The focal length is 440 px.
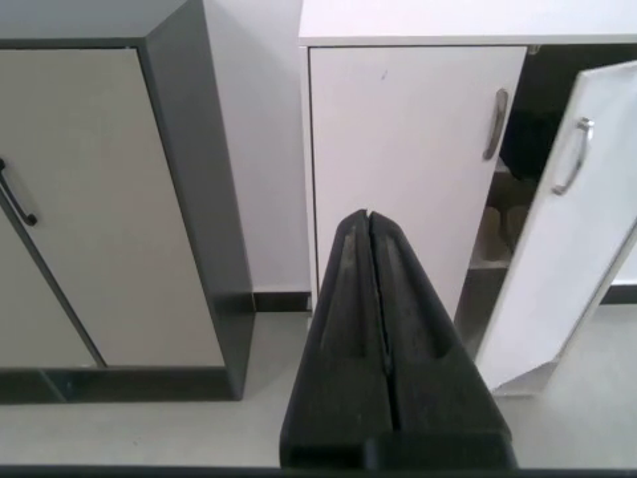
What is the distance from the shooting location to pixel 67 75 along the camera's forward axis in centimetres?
51.4

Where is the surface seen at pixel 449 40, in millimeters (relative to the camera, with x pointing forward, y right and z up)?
(473, 145, 219)

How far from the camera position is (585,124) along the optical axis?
1.595ft

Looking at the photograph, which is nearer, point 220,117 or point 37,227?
point 37,227

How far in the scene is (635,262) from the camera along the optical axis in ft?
3.53

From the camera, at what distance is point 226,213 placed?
866 mm

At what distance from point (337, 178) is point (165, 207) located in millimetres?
255

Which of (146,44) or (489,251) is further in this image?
(489,251)

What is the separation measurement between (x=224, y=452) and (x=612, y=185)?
85.2 centimetres

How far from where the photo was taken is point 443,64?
0.49 metres

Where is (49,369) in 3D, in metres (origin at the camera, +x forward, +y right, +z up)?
(0.886, -0.543, -0.265)

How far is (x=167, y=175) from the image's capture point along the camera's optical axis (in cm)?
60.1

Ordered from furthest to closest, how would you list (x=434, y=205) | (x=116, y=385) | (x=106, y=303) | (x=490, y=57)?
(x=116, y=385) > (x=106, y=303) > (x=434, y=205) > (x=490, y=57)

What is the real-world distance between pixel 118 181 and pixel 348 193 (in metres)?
0.32

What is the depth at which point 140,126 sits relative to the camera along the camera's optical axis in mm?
554

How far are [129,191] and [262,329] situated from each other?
1.923ft

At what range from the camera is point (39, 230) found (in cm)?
65.9

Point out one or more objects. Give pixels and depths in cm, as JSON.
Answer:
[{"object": "cabinet", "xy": [414, 146], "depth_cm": 55.4}]
